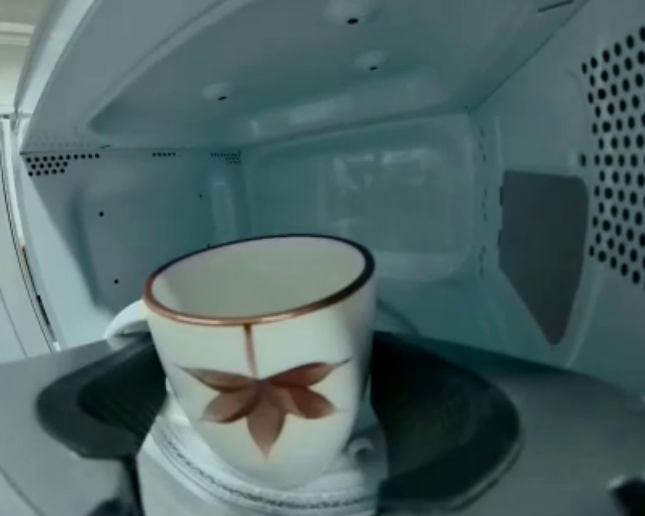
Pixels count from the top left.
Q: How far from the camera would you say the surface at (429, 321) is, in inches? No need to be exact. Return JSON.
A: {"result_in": 8}
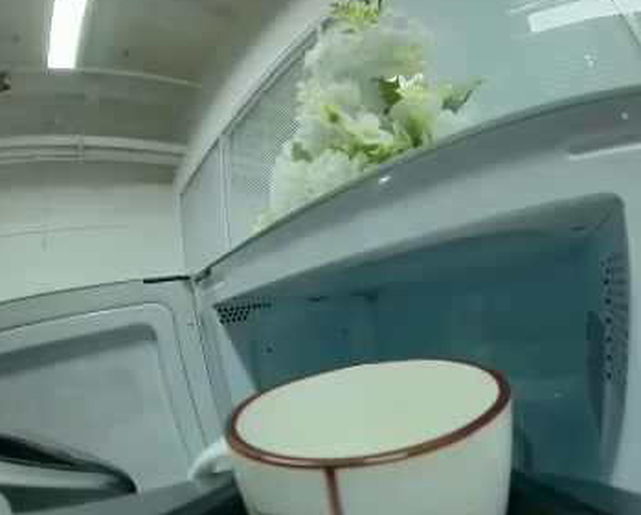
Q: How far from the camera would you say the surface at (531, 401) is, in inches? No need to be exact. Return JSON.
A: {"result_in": 9}
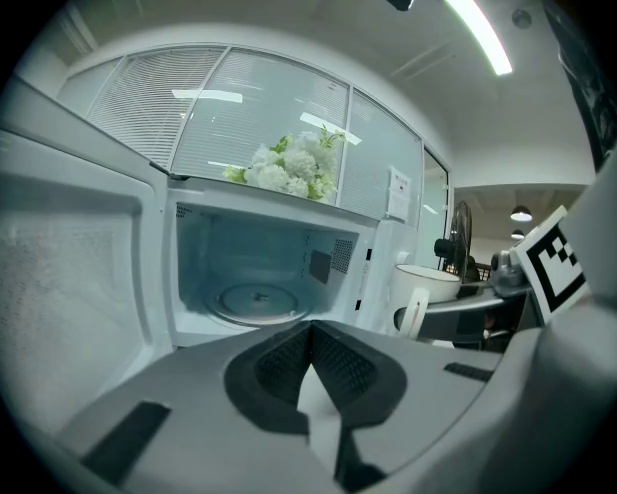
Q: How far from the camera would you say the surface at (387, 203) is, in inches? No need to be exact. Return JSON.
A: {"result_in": 48}
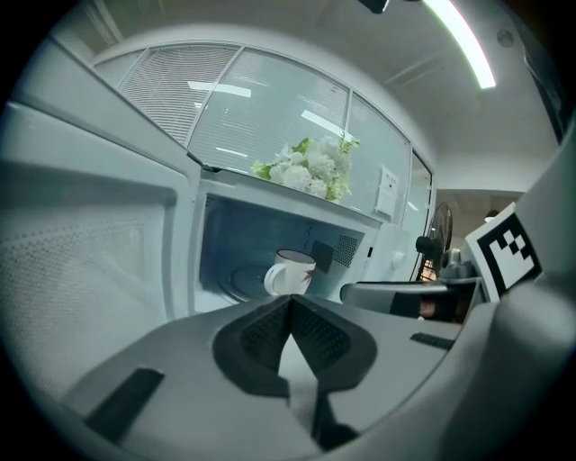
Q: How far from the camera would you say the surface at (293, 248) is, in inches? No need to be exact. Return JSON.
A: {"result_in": 19}
